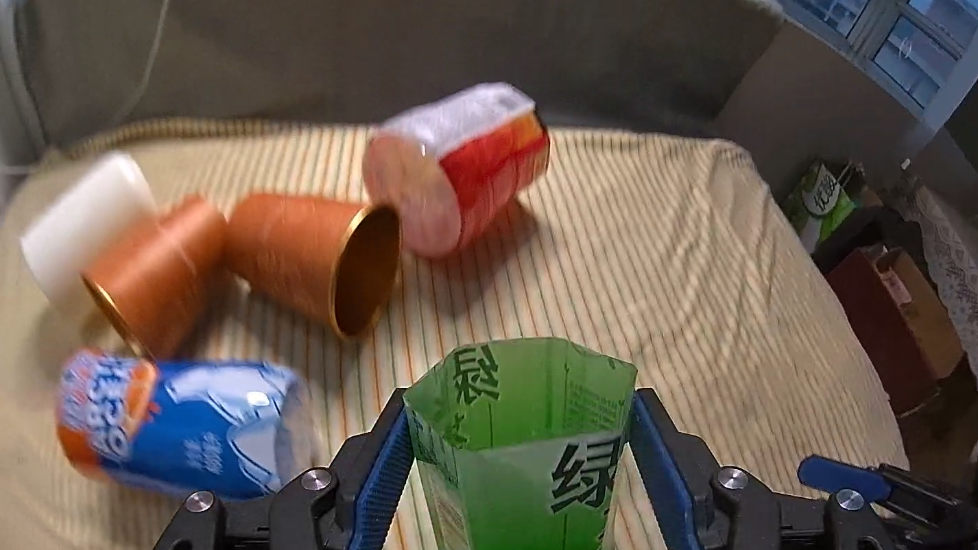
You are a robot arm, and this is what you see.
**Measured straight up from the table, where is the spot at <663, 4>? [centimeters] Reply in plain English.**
The spot at <663, 4> is 13 cm above the table.

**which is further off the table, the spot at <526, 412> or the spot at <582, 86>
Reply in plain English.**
Of the spot at <526, 412> and the spot at <582, 86>, the spot at <526, 412> is higher.

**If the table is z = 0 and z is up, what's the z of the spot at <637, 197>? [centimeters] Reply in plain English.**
The spot at <637, 197> is 0 cm above the table.

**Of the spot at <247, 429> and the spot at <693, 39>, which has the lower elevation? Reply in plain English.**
The one that's lower is the spot at <247, 429>.

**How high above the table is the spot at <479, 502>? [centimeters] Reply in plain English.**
Measured up from the table, the spot at <479, 502> is at 11 cm.

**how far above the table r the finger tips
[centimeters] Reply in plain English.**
The tool tip's height over the table is 8 cm.

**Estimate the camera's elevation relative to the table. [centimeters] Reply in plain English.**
The lens's height over the table is 21 cm.

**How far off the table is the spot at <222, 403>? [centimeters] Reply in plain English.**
Relative to the table, the height of the spot at <222, 403> is 7 cm.

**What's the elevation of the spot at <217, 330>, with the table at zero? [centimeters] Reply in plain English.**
Measured up from the table, the spot at <217, 330> is at 0 cm.

